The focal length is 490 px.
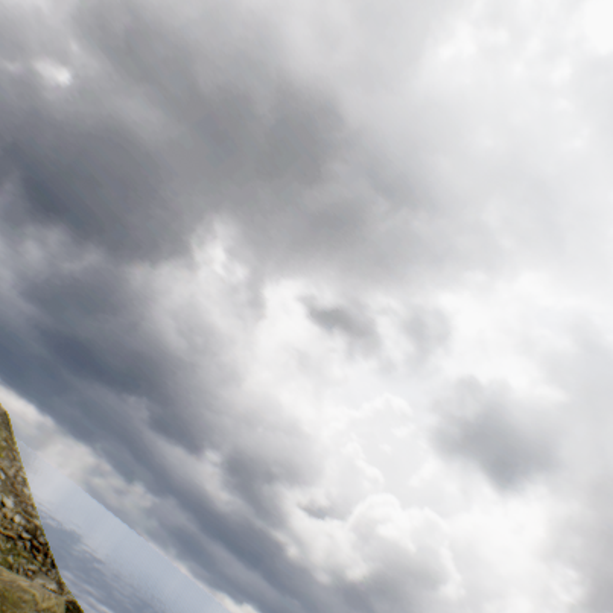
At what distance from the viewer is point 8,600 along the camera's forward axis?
2033 cm

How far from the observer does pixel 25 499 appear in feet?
160

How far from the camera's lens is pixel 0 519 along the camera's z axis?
45.0m

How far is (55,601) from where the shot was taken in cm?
2215

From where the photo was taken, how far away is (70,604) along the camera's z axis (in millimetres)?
42410

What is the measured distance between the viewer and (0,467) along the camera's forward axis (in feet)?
161

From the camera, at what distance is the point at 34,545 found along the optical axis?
4547cm
